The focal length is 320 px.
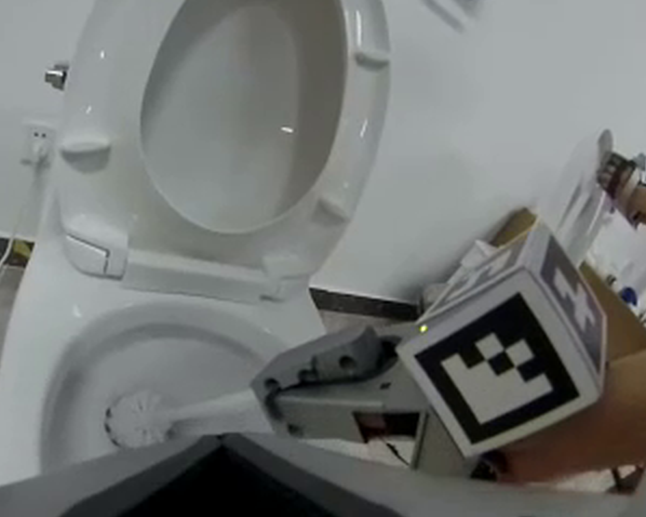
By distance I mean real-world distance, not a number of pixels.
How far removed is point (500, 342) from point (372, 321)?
1.19 metres

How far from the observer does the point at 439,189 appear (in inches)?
40.51

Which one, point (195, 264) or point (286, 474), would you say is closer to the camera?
point (286, 474)

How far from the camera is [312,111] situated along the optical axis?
0.38 meters

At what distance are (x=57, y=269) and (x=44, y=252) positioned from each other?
3.3 centimetres

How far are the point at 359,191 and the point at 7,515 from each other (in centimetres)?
42.4

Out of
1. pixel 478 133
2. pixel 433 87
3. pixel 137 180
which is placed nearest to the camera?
pixel 137 180

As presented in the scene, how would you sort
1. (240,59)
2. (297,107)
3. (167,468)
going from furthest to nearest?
(297,107)
(240,59)
(167,468)

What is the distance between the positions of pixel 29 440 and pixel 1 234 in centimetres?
70.5

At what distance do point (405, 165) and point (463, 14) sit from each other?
0.41 meters

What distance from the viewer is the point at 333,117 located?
36.2 centimetres

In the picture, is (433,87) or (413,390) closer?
(413,390)

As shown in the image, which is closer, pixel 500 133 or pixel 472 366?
pixel 472 366

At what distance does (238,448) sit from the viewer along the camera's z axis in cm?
8.8

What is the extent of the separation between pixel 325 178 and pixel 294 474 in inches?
13.36

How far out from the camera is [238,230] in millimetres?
346

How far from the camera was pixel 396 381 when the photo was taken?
184 mm

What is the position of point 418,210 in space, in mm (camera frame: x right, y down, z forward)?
(297, -146, 1053)

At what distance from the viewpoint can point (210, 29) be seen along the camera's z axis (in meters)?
0.29

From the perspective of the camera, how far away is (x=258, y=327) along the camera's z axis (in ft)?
1.26

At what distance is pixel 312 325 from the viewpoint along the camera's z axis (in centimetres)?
44.0

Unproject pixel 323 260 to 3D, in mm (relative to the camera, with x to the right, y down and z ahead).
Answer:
(0, 3, 442)

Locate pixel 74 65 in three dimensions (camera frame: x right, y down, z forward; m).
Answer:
(-0.203, -0.178, 0.206)
